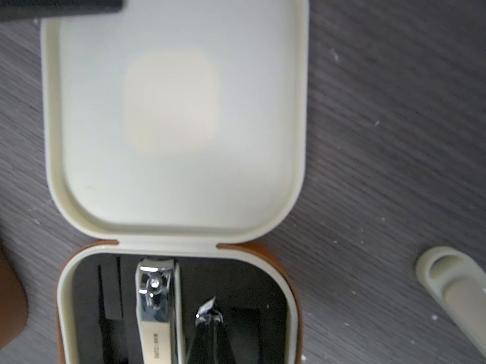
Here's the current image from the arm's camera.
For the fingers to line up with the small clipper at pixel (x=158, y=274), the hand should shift 2.5 centimetres to the left.
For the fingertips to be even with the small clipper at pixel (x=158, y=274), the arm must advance 0.9 centimetres.
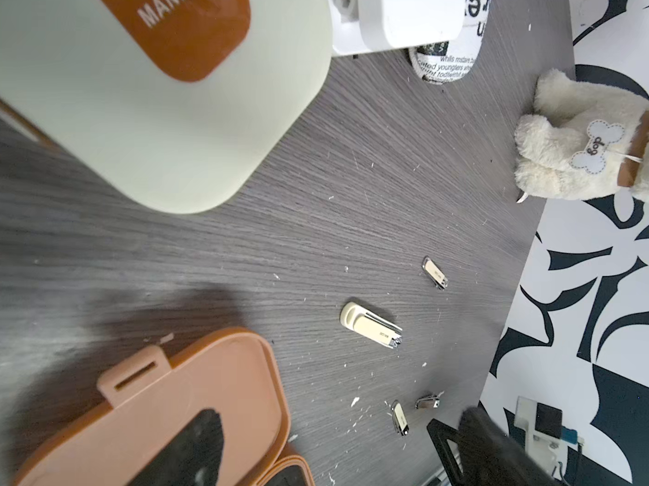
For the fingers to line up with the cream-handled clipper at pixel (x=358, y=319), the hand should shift 1.9 centimetres to the right.
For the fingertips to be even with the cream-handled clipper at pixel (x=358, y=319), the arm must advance 12.7 centimetres.
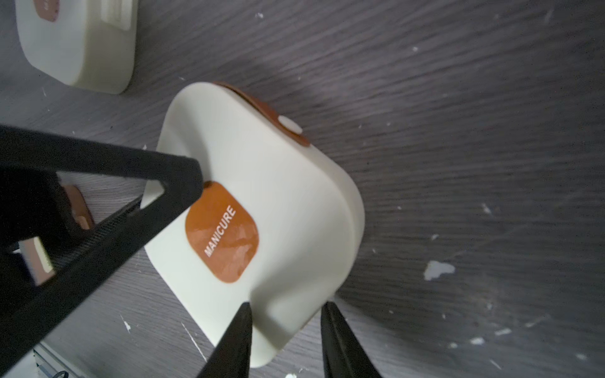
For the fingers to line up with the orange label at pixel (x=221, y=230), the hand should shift 3.3 centimetres to the left.
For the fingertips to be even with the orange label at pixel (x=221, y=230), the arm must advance 1.4 centimetres.
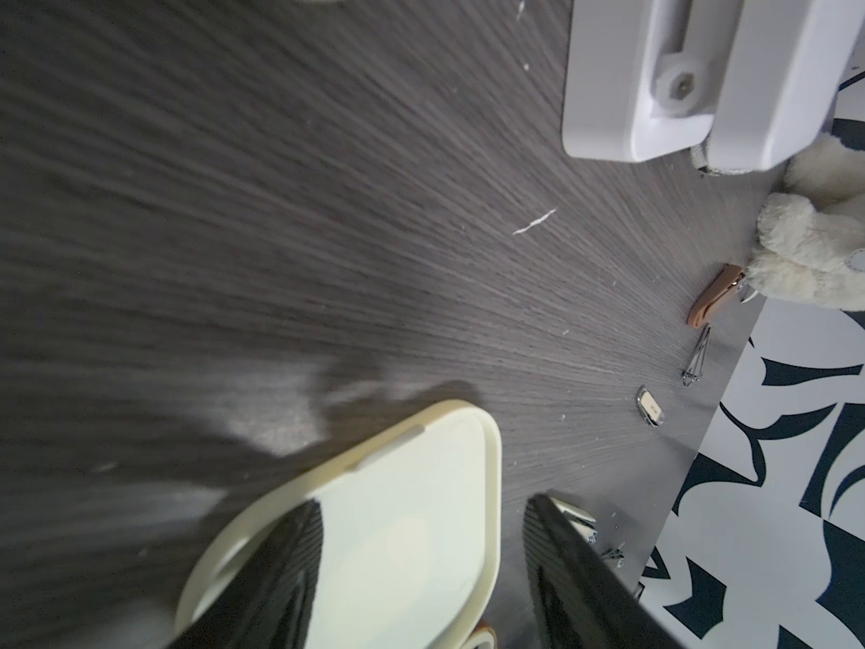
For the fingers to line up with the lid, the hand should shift 0.2 centimetres to the left.
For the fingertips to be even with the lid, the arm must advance 1.8 centimetres.
